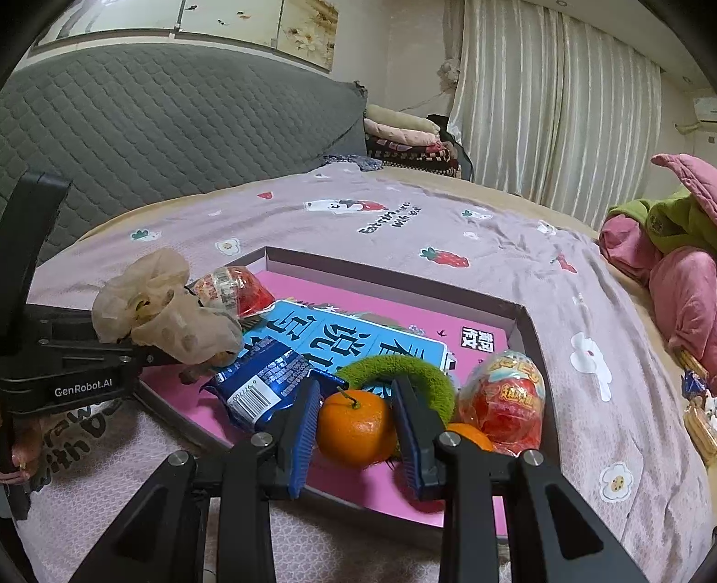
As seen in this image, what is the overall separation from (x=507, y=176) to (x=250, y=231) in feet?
8.606

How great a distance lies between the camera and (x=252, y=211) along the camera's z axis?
52.7 cm

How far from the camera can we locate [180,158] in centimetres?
65.4

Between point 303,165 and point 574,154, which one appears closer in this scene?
point 303,165

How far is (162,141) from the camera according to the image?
57.6cm

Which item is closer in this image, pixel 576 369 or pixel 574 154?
pixel 576 369

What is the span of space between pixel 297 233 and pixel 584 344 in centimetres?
43.9

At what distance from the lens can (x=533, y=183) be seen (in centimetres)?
210.7

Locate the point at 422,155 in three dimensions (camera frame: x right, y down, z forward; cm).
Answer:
(42.8, -91.7, 170.7)

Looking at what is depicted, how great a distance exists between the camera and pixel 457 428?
0.113m

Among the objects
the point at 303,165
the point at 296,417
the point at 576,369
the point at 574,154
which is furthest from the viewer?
the point at 574,154

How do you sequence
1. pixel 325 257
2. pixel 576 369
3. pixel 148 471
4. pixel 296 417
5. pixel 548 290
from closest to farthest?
pixel 296 417 < pixel 148 471 < pixel 576 369 < pixel 325 257 < pixel 548 290

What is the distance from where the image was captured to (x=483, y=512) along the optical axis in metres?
0.043

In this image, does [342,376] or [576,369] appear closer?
[342,376]

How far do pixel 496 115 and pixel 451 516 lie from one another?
2.875 meters

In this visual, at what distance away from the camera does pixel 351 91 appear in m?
1.499

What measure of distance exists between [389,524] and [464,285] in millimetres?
315

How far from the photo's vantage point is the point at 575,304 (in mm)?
326

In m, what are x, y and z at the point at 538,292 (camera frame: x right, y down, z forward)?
(0.263, -0.004, 0.351)

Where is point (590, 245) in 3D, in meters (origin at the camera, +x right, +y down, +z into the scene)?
(0.674, -0.149, 0.609)

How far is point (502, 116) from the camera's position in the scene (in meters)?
1.987

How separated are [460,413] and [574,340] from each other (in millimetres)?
225

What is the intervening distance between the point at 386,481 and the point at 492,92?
290.5 centimetres
